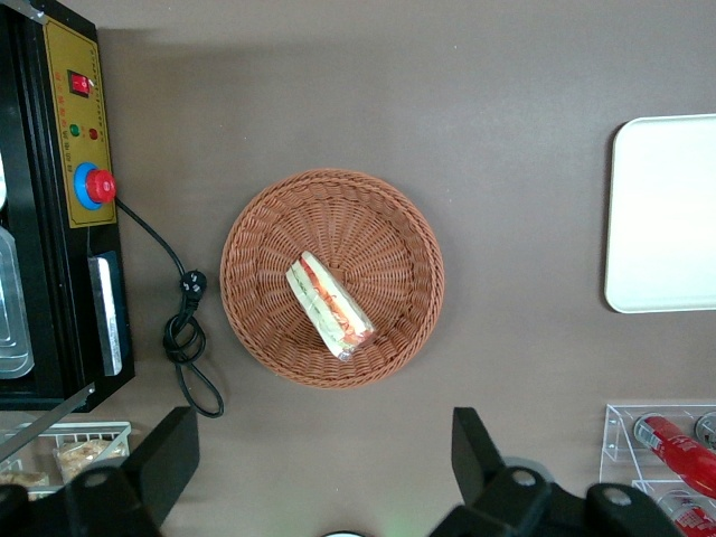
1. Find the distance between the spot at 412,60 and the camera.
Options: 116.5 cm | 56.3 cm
56.3 cm
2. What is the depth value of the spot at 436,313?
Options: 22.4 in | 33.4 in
22.4 in
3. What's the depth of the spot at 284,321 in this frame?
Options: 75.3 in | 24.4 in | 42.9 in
24.4 in
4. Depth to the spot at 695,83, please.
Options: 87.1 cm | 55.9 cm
55.9 cm
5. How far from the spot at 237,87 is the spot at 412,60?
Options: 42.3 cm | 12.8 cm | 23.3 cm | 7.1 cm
23.3 cm
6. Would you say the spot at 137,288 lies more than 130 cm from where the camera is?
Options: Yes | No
No
